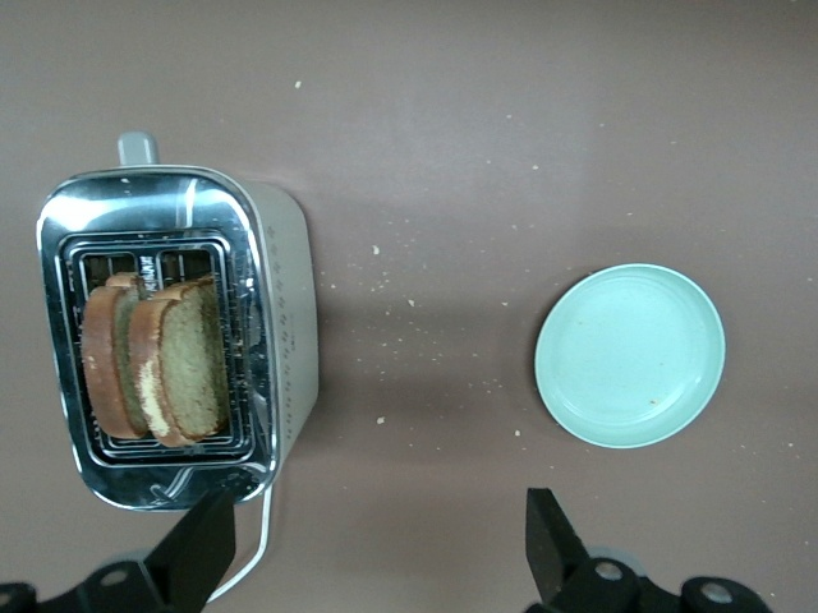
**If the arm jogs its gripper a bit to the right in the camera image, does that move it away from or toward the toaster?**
Away from

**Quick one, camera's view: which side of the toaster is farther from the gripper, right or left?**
Left

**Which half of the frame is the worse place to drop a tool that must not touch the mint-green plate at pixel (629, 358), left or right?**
Right

